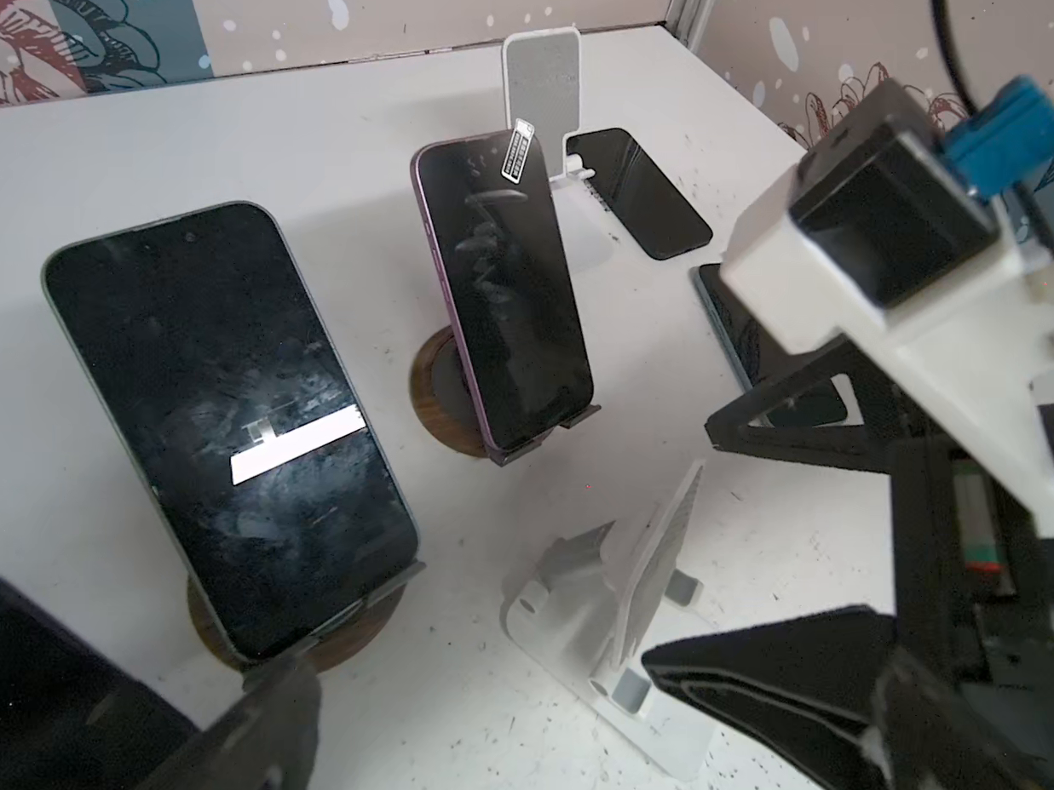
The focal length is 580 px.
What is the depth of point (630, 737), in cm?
26.4
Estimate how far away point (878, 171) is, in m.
0.107
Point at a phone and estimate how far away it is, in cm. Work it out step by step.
Position in the image: (222, 418)
Edge pixels: (144, 227), (340, 620)
Span in pixels = √((340 − 144)² + (620 − 227)²) = 439 px
Real span ≈ 14.7 cm
Distance = focal length × real span ÷ span in pixels = 580 × 14.7 ÷ 439 = 19.4 cm
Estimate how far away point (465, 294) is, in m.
0.277
